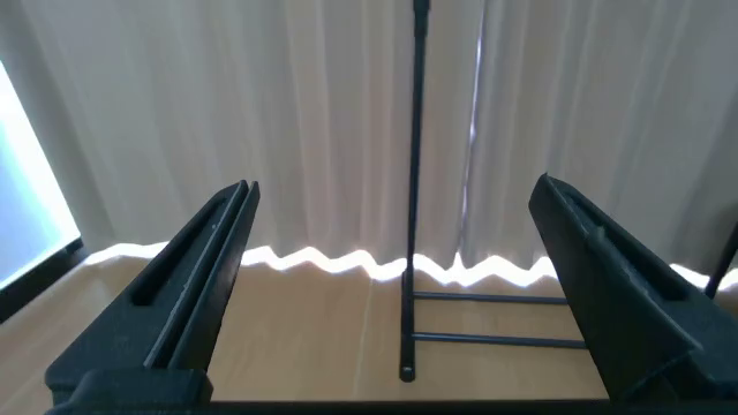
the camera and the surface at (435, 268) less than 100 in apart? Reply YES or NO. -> YES
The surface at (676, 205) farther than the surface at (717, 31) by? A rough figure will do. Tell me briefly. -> The depth of the surface at (676, 205) exceeds that of the surface at (717, 31) by 8 in.
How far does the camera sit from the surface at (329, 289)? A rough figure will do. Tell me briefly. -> From the viewpoint of this photo, the surface at (329, 289) is 46 in away.
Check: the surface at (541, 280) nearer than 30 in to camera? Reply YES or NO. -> NO
